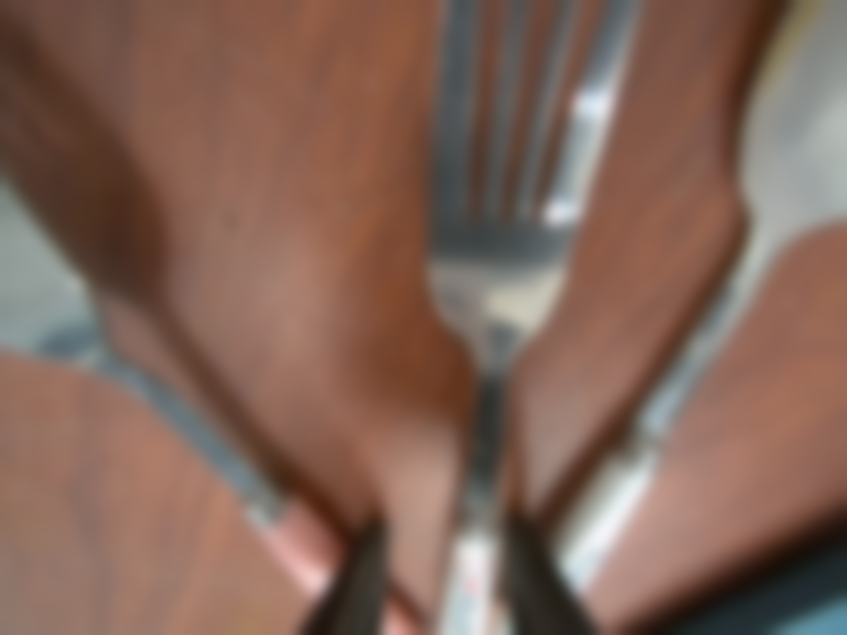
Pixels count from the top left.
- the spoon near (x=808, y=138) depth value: 0.05 meters
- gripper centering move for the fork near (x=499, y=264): 0.01 meters to the right, 0.07 meters up
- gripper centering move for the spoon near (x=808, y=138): 0.05 meters to the right, 0.09 meters up
